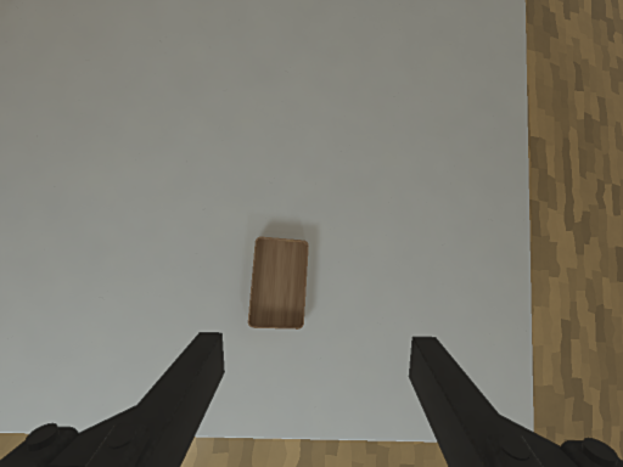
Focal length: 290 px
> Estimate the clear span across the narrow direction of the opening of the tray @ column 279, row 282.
0.07 metres
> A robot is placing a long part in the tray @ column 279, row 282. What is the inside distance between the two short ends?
0.12 metres
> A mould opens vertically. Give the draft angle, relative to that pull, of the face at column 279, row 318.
90 degrees
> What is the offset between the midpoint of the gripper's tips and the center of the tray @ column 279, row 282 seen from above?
0.02 metres
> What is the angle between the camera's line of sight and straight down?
14 degrees
